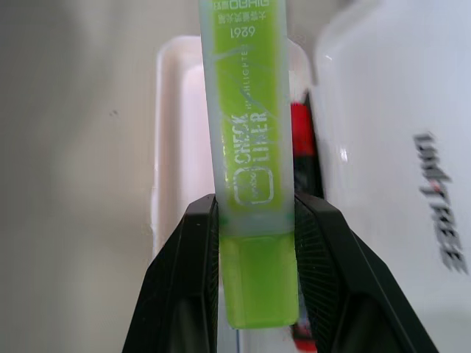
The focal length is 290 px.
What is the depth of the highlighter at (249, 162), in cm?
8.8
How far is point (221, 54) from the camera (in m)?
0.083
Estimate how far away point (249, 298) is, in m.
0.098
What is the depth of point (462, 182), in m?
0.135
